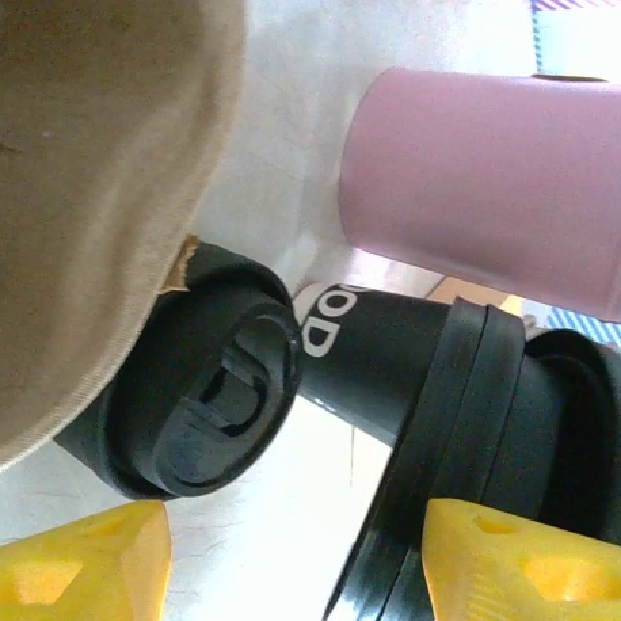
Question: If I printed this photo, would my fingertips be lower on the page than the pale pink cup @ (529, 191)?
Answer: Yes.

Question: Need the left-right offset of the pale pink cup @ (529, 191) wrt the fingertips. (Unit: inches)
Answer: Lining my fingers up with the pale pink cup @ (529, 191) takes a sideways move of 4.1 inches to the right.

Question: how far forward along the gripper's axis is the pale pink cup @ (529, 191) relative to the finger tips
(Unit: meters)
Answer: For the fingertips to be even with the pale pink cup @ (529, 191), the arm must advance 0.164 meters.

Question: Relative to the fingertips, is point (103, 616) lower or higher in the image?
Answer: Point (103, 616) is lower in the image.

